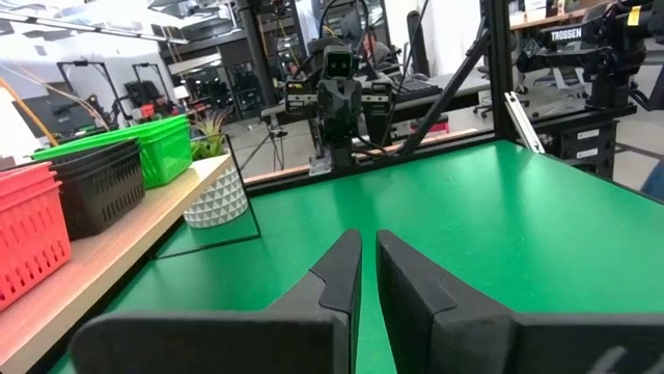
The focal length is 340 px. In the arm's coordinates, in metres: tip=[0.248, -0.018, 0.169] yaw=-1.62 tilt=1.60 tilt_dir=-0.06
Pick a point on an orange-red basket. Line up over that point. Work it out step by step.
Orange-red basket: at (35, 247)
Going straight down, the gripper lands: below the picture
Offset right in the picture ≈ -0.216 m
Offset up in the picture ≈ 0.098 m
Picture right, in the arm's axes = (cos(yaw), sin(yaw)) = (cos(-1.62), sin(-1.62)) = (-0.049, -0.999)
Picture up, in the arm's axes = (-sin(yaw), cos(yaw)) = (0.999, -0.049)
Move = offset right × picture right + offset up × picture up = -0.216 × (-0.049, -0.999) + 0.098 × (0.999, -0.049) = (0.108, 0.211) m
Goal = tip + move = (0.248, -0.018) + (0.108, 0.211) = (0.356, 0.193) m
Length of the move = √(0.108² + 0.211²) = 0.237 m
Lined up to begin with (within 0.02 m)? 0.237 ≥ 0.02, so no
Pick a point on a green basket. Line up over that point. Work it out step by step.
Green basket: at (162, 135)
Going straight down, the gripper lands: below the picture
Offset right in the picture ≈ -0.215 m
Offset up in the picture ≈ 0.302 m
Picture right, in the arm's axes = (cos(yaw), sin(yaw)) = (cos(-1.62), sin(-1.62)) = (-0.049, -0.999)
Picture up, in the arm's axes = (-sin(yaw), cos(yaw)) = (0.999, -0.049)
Move = offset right × picture right + offset up × picture up = -0.215 × (-0.049, -0.999) + 0.302 × (0.999, -0.049) = (0.312, 0.200) m
Goal = tip + move = (0.248, -0.018) + (0.312, 0.200) = (0.560, 0.182) m
Length of the move = √(0.312² + 0.200²) = 0.371 m
Lined up to begin with (within 0.02 m)? 0.371 ≥ 0.02, so no
